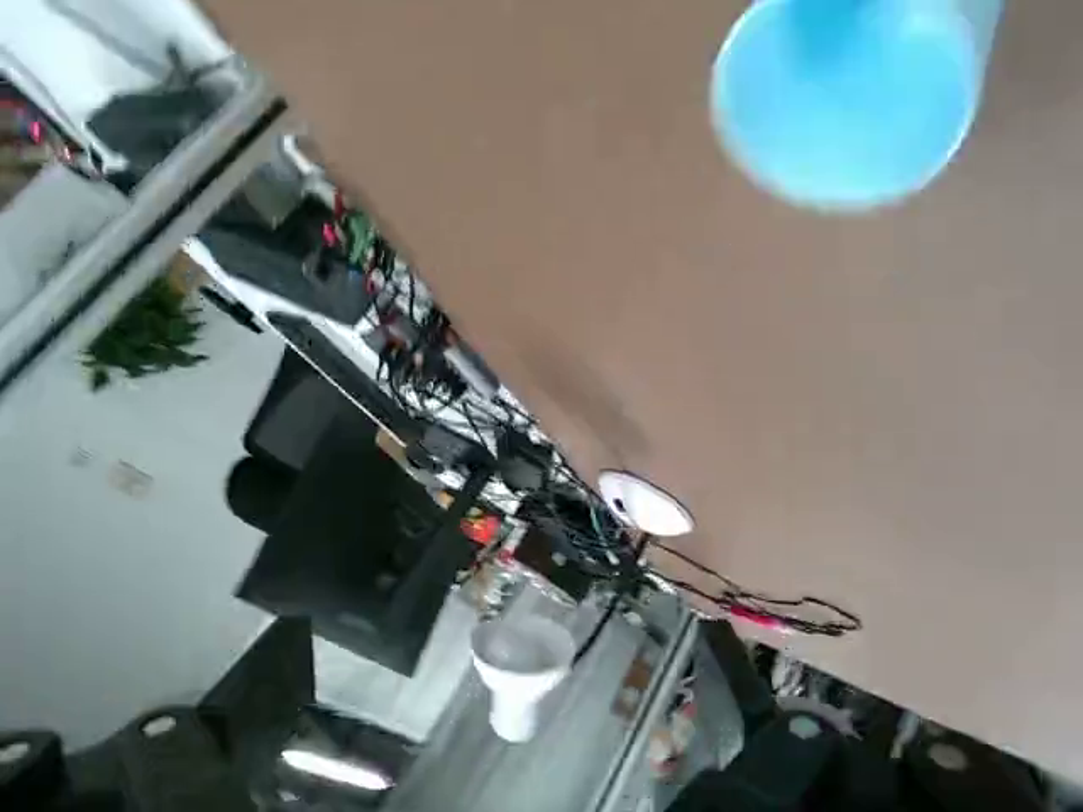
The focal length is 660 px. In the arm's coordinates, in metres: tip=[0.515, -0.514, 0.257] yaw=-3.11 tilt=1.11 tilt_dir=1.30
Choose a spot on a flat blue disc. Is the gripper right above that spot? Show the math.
Flat blue disc: pixel (846, 93)
Going straight down, the gripper lands at: (831, 93)
Offset right in the picture ~ 0.005 m
Offset up in the picture ~ 0.000 m
Picture right, in the arm's axes = (cos(yaw), sin(yaw)) = (cos(-3.11), sin(-3.11)) = (-1.000, -0.032)
Picture up, in the arm's axes = (-sin(yaw), cos(yaw)) = (0.032, -1.000)
Move = offset right * picture right + offset up * picture up = 0.005 * (-1.000, -0.032) + 0.000 * (0.032, -1.000) = (-0.005, 0.000) m
Goal = tip + move = (0.515, -0.514) + (-0.005, 0.000) = (0.510, -0.514) m
Distance to move = sqrt((-0.005)**2 + 0.000**2) = 0.005 m
Lined up (within 0.02 m)? 0.005 < 0.02, so yes
